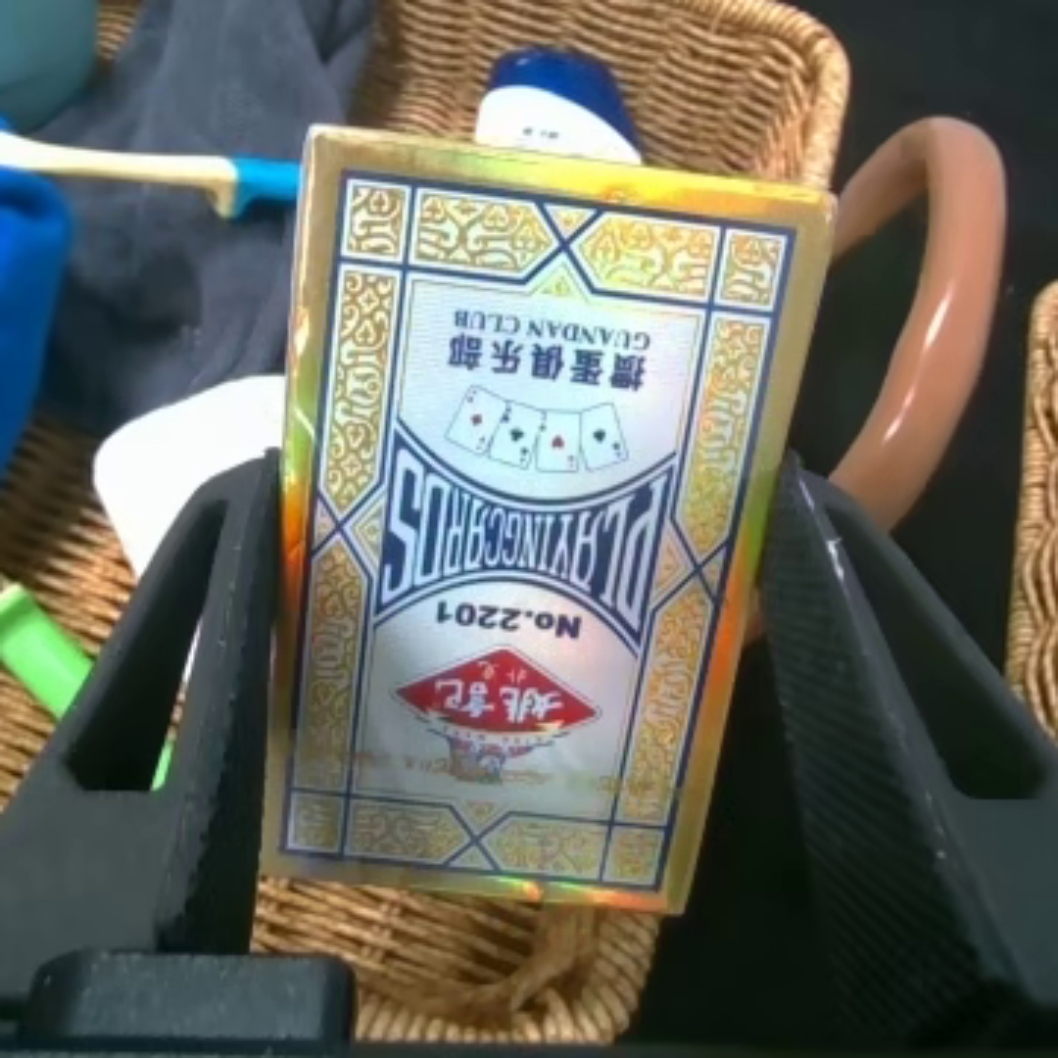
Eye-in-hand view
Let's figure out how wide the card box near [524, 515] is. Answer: 6.3 cm
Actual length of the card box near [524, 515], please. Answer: 10.0 cm
